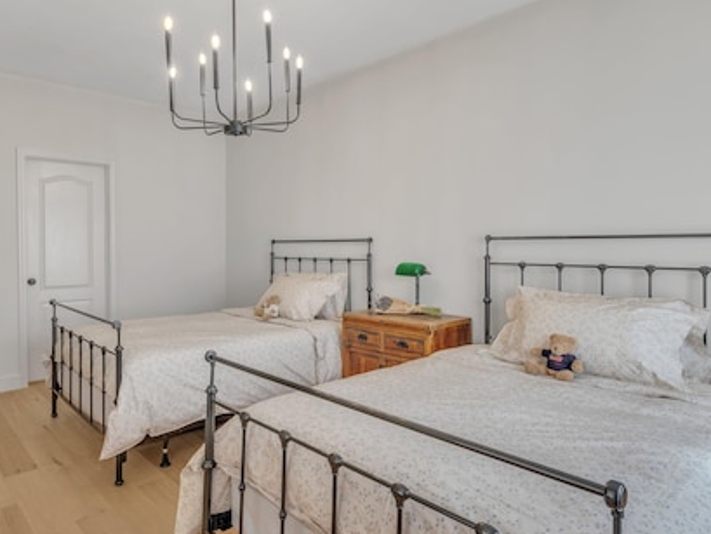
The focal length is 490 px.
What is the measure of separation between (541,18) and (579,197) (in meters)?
1.07

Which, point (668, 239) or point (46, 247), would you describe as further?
point (46, 247)

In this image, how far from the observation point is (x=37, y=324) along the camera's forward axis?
413 cm

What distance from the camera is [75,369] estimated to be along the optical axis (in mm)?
3132

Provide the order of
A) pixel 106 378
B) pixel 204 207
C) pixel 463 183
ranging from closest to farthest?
pixel 106 378, pixel 463 183, pixel 204 207

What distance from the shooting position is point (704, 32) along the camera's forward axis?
238 centimetres

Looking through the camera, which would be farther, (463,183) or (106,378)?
(463,183)

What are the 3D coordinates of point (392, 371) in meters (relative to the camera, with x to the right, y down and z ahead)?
(0.16, 0.49, 2.32)

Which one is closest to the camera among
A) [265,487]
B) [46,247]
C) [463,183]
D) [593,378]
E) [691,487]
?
[691,487]

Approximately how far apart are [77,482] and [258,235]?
9.53 ft

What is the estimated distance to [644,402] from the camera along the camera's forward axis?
190cm

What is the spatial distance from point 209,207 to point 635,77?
4036 millimetres

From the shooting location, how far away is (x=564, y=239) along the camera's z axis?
9.27 feet

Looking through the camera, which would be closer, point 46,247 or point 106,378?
point 106,378

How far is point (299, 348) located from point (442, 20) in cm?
227

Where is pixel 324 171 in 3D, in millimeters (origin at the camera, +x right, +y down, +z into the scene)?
(-286, -838, 4277)

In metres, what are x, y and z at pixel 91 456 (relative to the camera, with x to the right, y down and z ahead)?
(-1.56, 1.11, 2.81)

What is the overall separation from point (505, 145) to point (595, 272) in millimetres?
921

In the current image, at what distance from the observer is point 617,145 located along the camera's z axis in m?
2.64

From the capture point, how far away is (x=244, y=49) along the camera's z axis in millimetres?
3428

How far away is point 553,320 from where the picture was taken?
2372mm

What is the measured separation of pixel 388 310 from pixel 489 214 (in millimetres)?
917

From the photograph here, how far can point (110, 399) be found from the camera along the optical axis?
267cm
